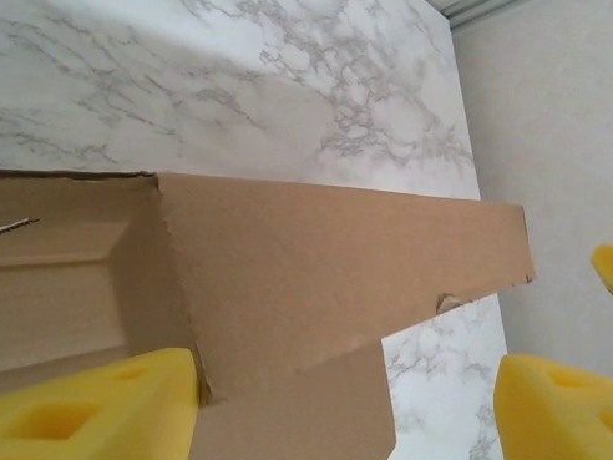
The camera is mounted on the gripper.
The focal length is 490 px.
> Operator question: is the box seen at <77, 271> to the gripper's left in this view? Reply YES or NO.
YES.
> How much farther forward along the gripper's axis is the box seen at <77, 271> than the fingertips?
12.7 cm.
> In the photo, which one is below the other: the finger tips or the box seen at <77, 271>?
The finger tips.
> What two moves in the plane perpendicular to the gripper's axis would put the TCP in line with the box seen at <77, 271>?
Left: 13.5 cm, down: 6.6 cm.
